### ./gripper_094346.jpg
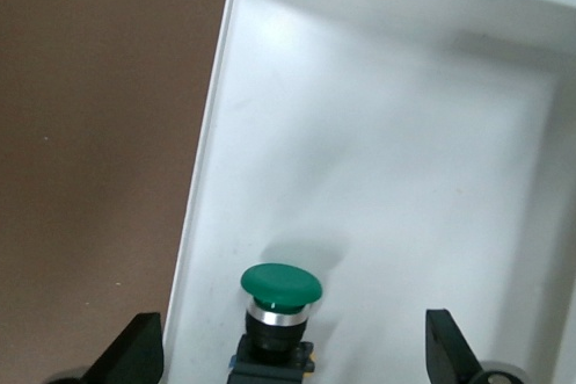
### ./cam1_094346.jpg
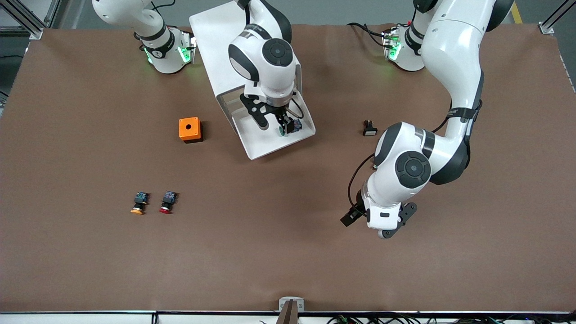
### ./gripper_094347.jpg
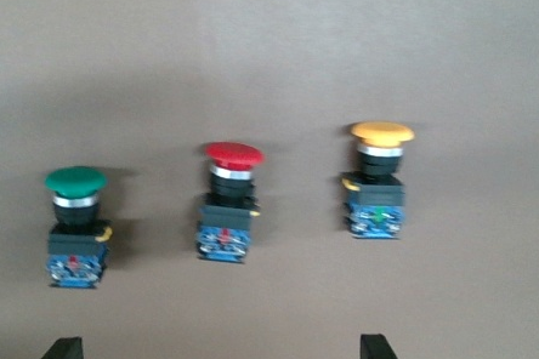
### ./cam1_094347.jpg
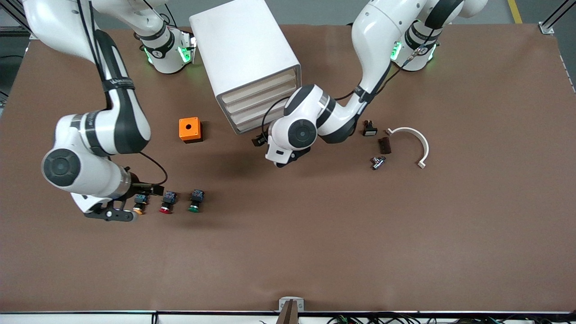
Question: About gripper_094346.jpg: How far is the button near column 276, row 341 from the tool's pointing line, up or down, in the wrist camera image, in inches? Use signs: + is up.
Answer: -1.1

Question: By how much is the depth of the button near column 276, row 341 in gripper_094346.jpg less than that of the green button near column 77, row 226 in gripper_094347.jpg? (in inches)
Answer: 4.3

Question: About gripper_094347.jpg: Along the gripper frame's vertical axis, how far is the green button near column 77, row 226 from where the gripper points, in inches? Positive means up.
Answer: 0.3

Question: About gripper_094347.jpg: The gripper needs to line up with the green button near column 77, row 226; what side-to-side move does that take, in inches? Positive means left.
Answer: 4.1

